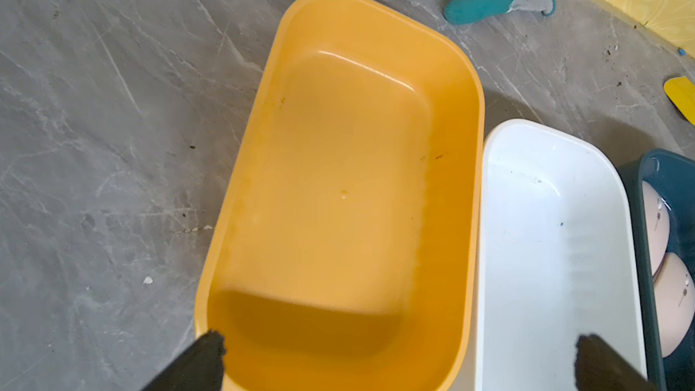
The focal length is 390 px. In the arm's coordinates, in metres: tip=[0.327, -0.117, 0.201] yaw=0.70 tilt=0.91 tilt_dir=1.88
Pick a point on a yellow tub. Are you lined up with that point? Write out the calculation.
Yellow tub: at (338, 273)
Where the gripper would land if it went straight down: (266, 314)
Error right in the image ≈ 0.048 m
Error up in the image ≈ 0.025 m
Image right, in the arm's axes = (cos(yaw), sin(yaw)) = (cos(0.70), sin(0.70)) = (0.765, 0.644)
Image up, in the arm's axes = (-sin(yaw), cos(yaw)) = (-0.644, 0.765)
Move = error right × image right + error up × image up = 0.048 × (0.765, 0.644) + 0.025 × (-0.644, 0.765) = (0.021, 0.050) m
New position = tip + move = (0.327, -0.117) + (0.021, 0.050) = (0.348, -0.067) m
Length of the move = √(0.021² + 0.050²) = 0.054 m
Lined up (within 0.02 m)? 0.054 ≥ 0.02, so no
